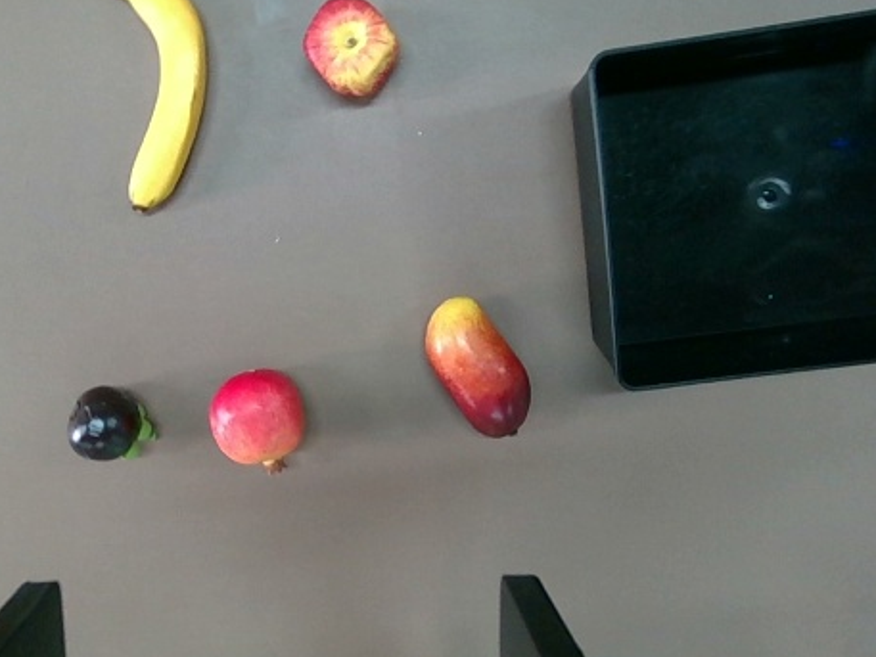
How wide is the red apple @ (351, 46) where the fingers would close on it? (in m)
In reality, the red apple @ (351, 46) is 0.073 m wide.
